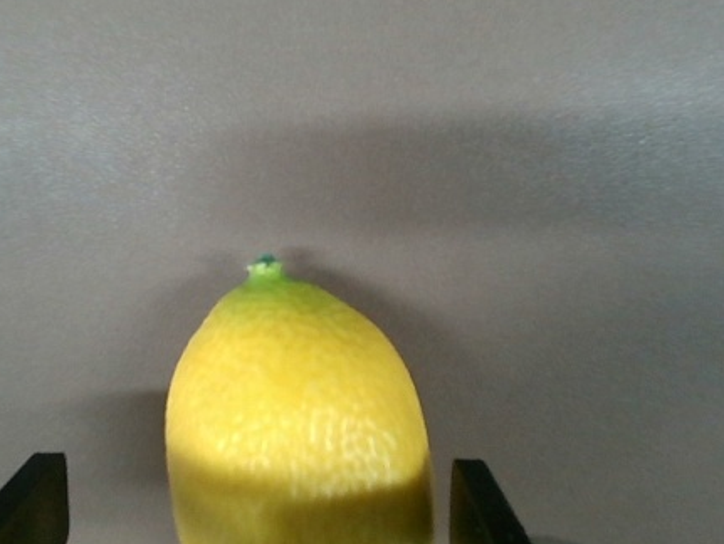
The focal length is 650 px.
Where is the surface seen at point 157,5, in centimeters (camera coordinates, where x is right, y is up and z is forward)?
(-5.5, 7.1, 16.6)

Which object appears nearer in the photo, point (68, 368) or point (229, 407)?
point (229, 407)

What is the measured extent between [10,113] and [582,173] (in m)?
0.157

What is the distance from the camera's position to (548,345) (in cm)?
19.1

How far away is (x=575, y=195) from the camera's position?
0.184m

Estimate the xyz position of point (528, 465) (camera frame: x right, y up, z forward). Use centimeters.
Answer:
(4.8, -5.6, 19.7)

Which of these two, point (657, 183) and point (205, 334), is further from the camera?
point (657, 183)

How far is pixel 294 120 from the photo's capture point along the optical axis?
17.4 centimetres

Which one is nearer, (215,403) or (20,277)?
(215,403)

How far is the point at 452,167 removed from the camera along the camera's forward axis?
18.0cm

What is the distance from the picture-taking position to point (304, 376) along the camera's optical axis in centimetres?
13.4

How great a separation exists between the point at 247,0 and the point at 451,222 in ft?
0.267

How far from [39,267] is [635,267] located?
0.167 meters

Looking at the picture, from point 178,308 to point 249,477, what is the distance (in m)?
0.066

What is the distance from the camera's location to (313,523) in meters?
0.129

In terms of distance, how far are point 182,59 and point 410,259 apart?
0.083 m

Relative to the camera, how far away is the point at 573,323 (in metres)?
0.190

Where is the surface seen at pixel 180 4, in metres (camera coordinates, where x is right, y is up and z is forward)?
(-0.048, 0.072, 0.167)

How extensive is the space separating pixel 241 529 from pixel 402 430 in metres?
0.039

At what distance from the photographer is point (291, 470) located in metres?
0.129

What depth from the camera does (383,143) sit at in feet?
0.583
